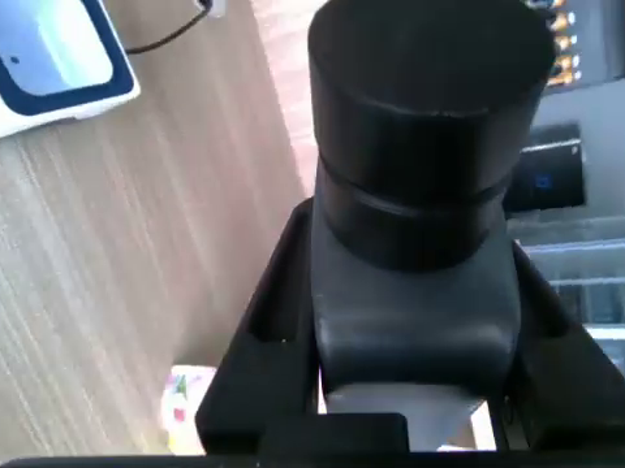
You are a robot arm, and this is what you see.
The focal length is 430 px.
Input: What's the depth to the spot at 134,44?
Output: From where the picture was taken, the spot at 134,44 is about 37.9 centimeters away.
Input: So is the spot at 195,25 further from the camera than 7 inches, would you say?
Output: yes
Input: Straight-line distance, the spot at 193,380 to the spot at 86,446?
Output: The distance from the spot at 193,380 to the spot at 86,446 is 9.0 centimeters.
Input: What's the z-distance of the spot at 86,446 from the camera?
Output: The spot at 86,446 appears at a camera distance of 33.2 centimeters.
